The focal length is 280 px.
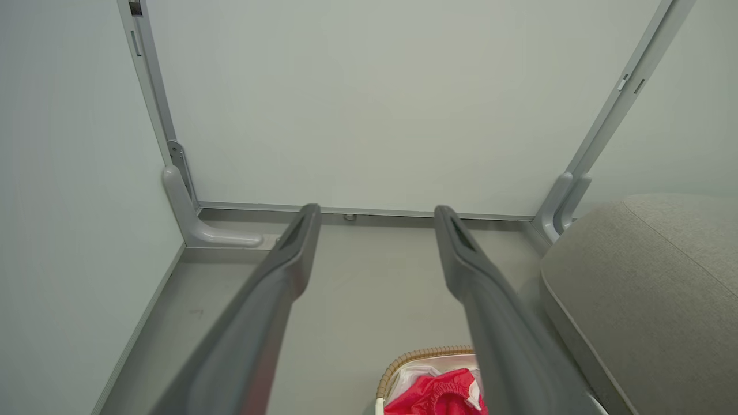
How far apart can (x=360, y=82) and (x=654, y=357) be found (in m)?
0.650

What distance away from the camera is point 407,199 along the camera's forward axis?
748 millimetres

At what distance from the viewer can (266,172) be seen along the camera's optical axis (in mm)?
650

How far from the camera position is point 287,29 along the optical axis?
48.4 cm

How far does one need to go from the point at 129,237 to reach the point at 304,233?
45.6cm

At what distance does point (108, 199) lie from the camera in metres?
0.351

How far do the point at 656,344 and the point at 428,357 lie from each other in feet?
1.066

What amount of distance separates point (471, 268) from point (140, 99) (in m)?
0.521

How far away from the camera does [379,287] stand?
25.68 inches

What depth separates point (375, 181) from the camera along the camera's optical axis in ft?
2.309

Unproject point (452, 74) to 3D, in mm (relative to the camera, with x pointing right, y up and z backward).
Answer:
(169, 251, -567)

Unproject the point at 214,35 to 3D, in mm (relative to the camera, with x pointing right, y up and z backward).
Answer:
(-270, 284, -475)

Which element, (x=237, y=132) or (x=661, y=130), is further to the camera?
(x=661, y=130)

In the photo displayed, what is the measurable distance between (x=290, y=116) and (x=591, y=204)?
89.7 centimetres

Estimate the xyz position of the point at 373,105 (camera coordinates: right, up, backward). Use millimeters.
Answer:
(9, 194, -587)

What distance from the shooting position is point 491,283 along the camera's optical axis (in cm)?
7.2

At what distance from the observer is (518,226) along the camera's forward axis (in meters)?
0.917

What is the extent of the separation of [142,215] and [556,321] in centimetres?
78.4

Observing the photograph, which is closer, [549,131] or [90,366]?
[90,366]

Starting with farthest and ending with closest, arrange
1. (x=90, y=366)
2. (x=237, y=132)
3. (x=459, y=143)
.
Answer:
(x=459, y=143), (x=237, y=132), (x=90, y=366)

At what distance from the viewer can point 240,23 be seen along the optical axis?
1.541 ft

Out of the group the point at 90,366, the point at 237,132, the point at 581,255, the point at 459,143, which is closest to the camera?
the point at 90,366

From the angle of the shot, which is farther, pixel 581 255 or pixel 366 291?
pixel 366 291
